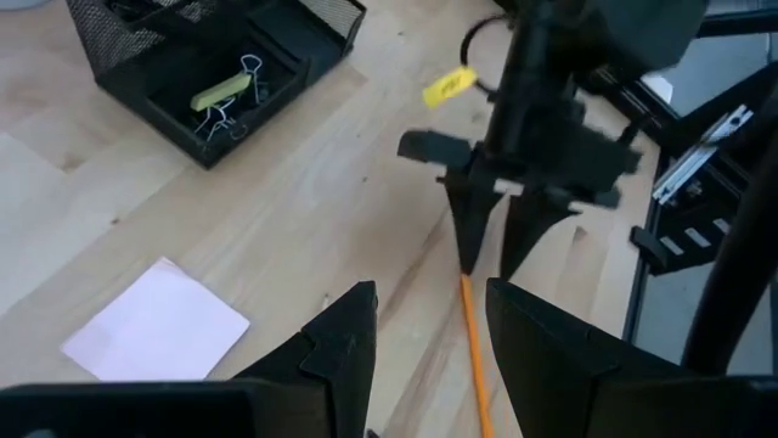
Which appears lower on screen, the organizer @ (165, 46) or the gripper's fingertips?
the gripper's fingertips
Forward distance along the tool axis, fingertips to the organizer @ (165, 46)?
about 17.9cm
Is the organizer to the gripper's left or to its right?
left
